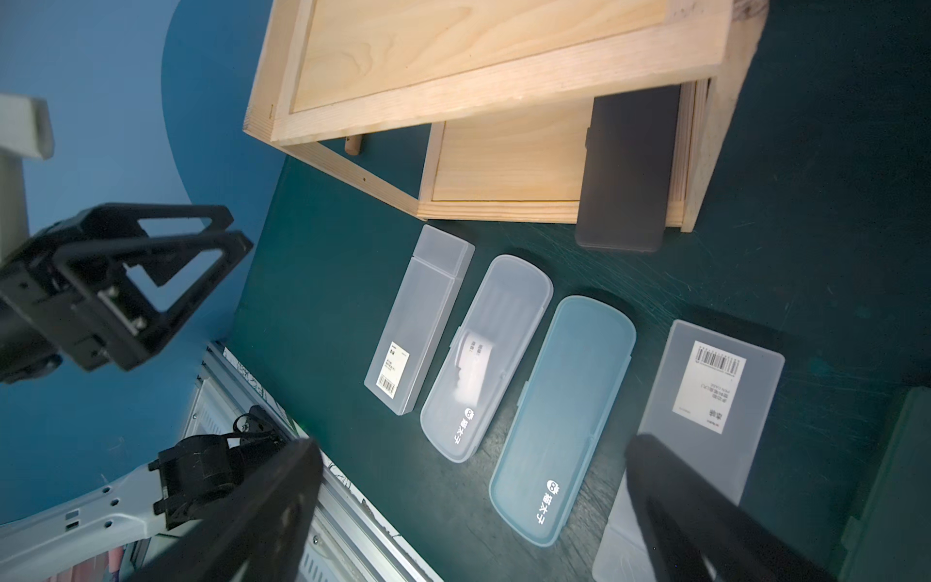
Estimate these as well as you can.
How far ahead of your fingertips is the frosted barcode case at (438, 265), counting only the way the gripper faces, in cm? 30.6
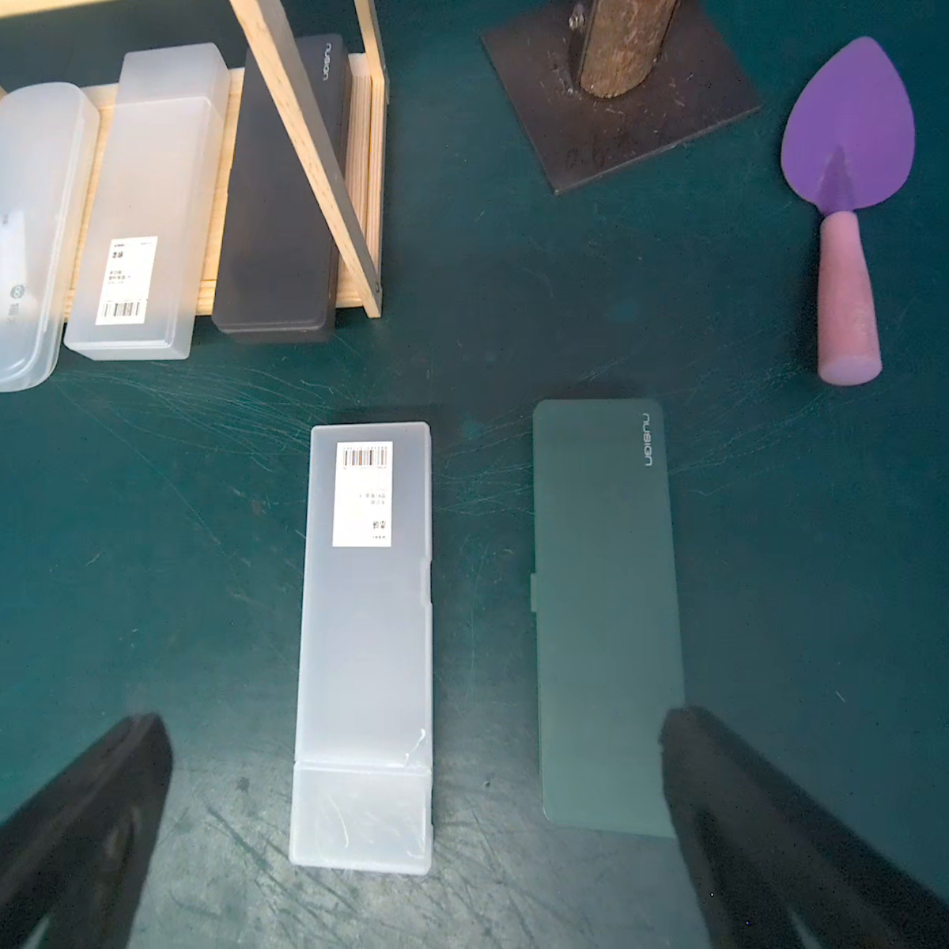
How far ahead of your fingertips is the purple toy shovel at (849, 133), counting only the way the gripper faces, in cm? 31.9
